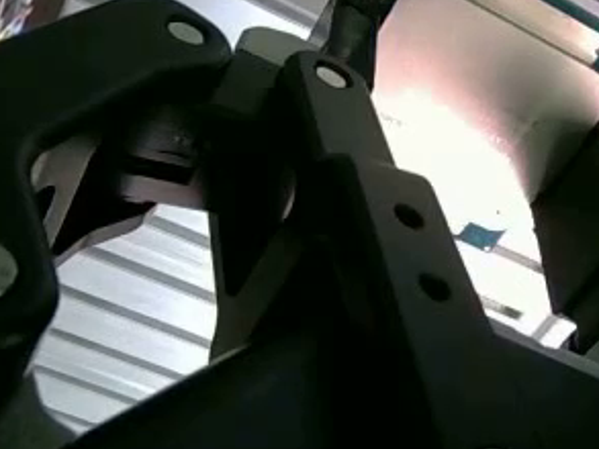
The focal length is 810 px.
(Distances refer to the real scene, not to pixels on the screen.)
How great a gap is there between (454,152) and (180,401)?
0.10 m

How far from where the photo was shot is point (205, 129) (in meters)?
0.12

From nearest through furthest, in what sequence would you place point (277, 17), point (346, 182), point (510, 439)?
point (510, 439)
point (346, 182)
point (277, 17)

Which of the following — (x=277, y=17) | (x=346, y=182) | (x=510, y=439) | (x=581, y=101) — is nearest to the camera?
(x=510, y=439)

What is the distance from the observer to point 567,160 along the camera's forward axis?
0.16 metres

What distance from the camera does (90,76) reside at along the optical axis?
0.10 metres

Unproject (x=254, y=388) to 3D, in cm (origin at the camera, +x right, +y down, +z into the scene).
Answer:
(-0.4, 1.5, 7.5)

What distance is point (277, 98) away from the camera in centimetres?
11.6

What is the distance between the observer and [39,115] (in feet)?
0.29

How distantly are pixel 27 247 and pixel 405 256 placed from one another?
3.7cm

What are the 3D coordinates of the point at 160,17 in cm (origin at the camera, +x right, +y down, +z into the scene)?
(-1.9, -2.9, 11.3)

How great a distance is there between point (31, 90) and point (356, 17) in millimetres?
83

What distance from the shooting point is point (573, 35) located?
6.20 inches

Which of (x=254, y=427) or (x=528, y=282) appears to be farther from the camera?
(x=528, y=282)

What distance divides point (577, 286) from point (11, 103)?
0.320 feet

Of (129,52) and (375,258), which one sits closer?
(375,258)

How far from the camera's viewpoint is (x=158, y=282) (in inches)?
20.41

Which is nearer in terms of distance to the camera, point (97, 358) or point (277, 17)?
point (277, 17)

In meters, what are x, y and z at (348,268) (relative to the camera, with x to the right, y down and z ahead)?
(0.005, 0.005, 0.088)

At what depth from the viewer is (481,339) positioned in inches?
3.14

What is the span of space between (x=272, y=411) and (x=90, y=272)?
45.9cm

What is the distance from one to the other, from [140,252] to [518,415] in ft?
1.45

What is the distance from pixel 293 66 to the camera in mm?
116
